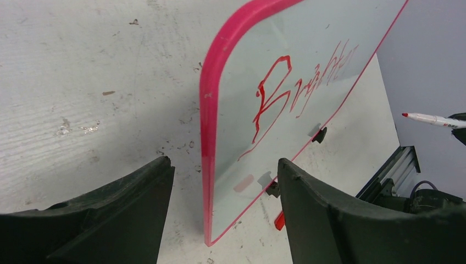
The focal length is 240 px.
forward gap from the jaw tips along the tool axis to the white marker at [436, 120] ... 8.7 cm
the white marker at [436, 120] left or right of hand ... right
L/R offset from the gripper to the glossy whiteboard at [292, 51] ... 3.5 cm to the right
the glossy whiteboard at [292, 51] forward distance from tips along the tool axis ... 2.8 cm
